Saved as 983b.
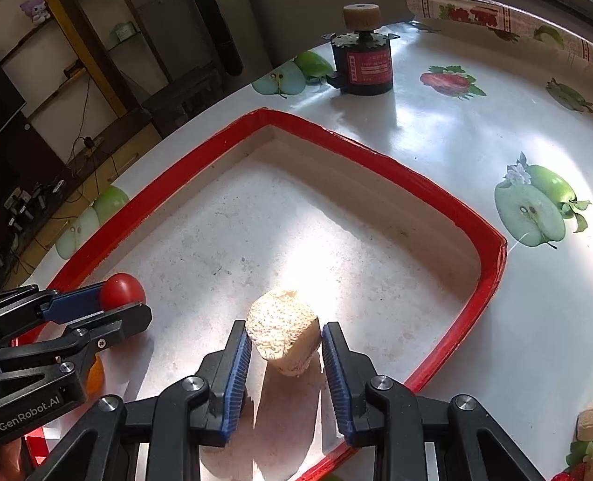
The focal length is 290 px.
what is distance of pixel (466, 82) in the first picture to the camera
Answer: 24.4 cm
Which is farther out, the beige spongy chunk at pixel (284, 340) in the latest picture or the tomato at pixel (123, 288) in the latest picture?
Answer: The tomato
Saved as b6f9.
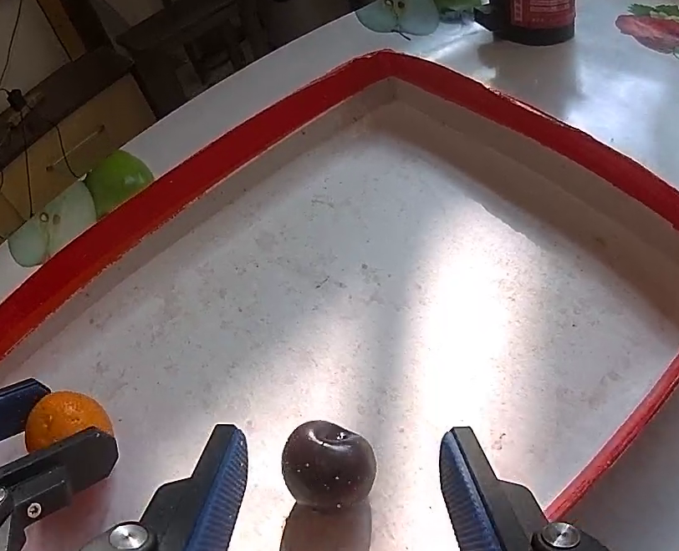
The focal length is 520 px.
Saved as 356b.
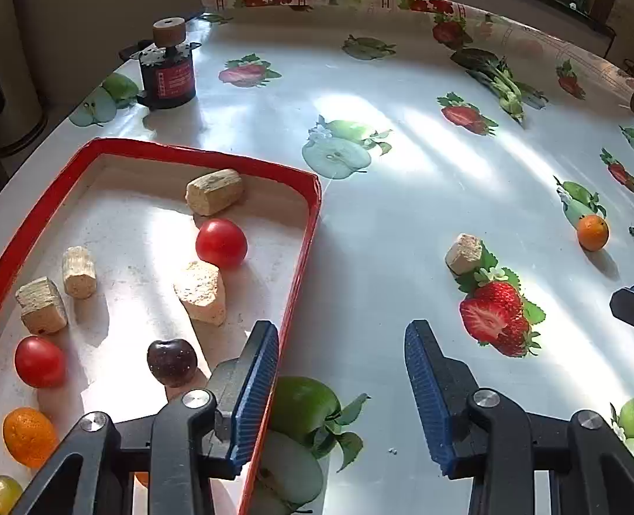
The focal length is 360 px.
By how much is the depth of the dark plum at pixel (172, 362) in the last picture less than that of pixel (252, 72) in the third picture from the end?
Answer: 150.0 cm
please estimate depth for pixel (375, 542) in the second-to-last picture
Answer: 14.0 cm
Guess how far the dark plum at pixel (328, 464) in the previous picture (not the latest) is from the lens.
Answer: 13.5 cm
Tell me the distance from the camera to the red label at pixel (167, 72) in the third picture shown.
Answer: 30.5 cm
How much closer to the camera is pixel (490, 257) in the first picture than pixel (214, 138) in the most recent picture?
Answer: 19.5 cm
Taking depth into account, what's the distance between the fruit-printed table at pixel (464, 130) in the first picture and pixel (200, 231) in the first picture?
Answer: 22.6 cm
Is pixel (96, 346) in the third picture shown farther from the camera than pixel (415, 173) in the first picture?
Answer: Yes
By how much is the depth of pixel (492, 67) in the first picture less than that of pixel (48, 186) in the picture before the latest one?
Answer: 122.3 cm
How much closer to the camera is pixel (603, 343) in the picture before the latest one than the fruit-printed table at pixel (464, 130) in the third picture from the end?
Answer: 3.9 cm
